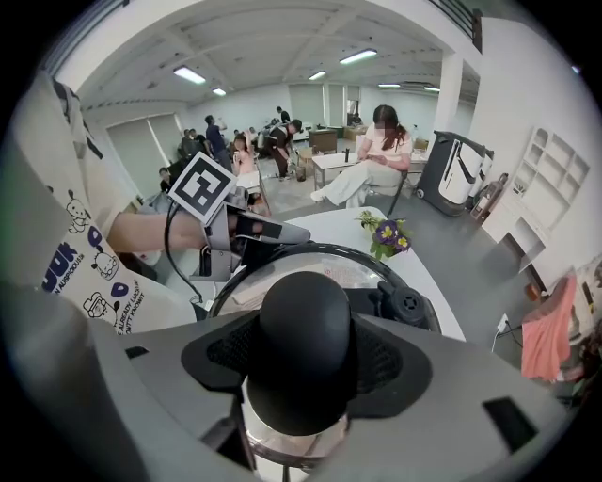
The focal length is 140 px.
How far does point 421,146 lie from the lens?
358.9 centimetres

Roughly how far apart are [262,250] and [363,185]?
4.017ft

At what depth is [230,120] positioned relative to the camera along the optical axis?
3.81m

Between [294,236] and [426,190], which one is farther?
[426,190]

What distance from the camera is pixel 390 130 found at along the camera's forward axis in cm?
88.7

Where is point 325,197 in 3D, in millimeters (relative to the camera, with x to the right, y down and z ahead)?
(199, -448, 1347)

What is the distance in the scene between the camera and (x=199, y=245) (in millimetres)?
174

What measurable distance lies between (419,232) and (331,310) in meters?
1.95

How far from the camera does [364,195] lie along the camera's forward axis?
1.24m

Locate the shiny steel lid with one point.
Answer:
(247, 285)

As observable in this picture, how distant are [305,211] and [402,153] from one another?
1421 millimetres

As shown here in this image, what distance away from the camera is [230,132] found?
13.447 ft

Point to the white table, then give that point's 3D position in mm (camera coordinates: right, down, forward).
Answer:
[324,224], at (73, -70, 531)

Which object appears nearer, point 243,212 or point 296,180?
point 243,212

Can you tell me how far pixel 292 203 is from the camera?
88.77 inches

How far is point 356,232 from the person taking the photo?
19.08 inches

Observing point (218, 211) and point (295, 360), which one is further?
point (218, 211)

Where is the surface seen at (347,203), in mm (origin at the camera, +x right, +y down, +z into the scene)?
(407, -380, 1322)
